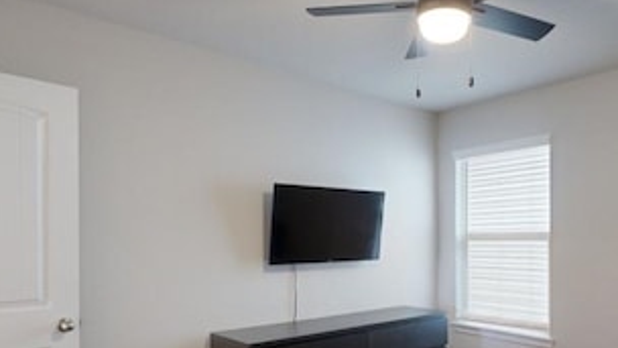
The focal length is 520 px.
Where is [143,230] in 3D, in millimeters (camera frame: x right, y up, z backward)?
(-885, -339, -3115)

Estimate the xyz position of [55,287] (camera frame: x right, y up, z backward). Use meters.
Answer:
(-1.17, -0.56, -2.70)

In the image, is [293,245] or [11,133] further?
[293,245]

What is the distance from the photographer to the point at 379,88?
3.95m

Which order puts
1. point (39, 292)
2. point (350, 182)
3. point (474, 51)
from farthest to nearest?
1. point (350, 182)
2. point (474, 51)
3. point (39, 292)

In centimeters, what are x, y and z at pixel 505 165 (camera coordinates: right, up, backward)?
(161, 7, -406)

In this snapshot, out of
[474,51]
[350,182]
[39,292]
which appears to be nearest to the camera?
[39,292]

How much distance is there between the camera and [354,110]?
4.07 m

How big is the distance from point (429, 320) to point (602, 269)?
4.15 ft

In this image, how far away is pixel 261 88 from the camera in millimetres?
3629

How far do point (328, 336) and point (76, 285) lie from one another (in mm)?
1351

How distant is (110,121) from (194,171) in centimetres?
50

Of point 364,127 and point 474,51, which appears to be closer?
point 474,51

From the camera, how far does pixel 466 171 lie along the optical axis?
4.37 meters

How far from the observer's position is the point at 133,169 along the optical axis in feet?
10.3

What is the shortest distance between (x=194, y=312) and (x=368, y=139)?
1.84 meters

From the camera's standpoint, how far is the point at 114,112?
10.2ft

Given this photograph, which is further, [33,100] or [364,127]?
[364,127]

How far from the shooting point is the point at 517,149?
391 centimetres

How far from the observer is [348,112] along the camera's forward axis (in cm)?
403

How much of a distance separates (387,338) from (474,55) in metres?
1.91

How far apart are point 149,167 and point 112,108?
35 cm

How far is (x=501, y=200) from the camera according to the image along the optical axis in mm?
4058
